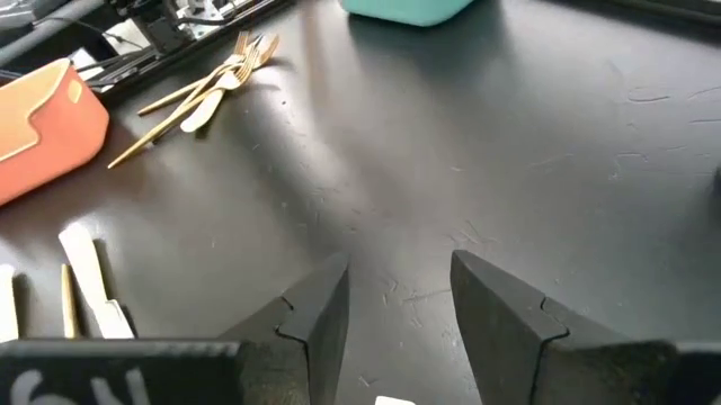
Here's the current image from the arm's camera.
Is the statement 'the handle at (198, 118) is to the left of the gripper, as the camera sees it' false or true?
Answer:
True
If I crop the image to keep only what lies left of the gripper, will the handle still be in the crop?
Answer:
Yes
